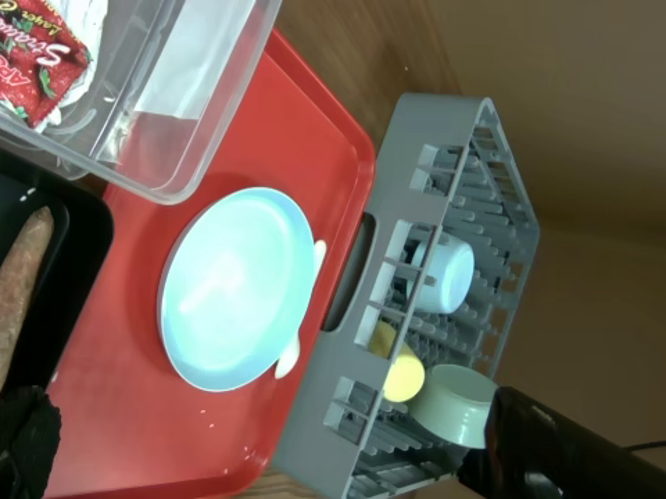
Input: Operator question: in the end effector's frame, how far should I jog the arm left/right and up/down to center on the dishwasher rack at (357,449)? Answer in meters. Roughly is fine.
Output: right by 0.09 / down by 0.32
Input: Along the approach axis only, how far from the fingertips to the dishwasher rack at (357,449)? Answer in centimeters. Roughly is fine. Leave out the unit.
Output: 26
